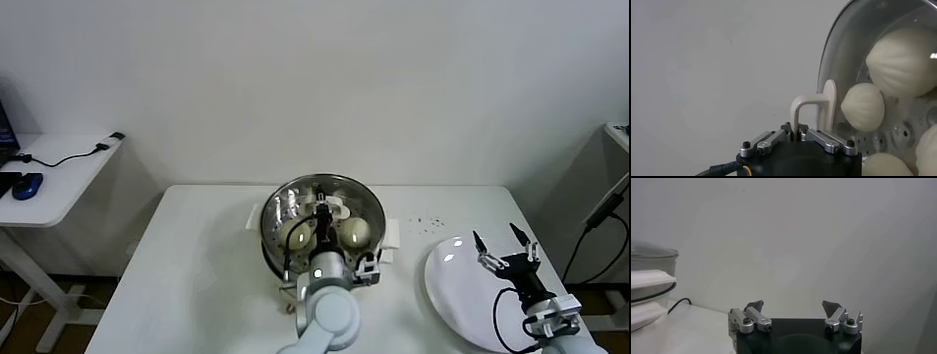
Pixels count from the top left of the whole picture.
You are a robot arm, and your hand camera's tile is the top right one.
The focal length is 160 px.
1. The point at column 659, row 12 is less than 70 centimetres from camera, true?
Yep.
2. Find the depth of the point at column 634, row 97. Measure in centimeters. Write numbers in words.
Fifty-two centimetres.
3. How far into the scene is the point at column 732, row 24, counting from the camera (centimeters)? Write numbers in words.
Forty-six centimetres.
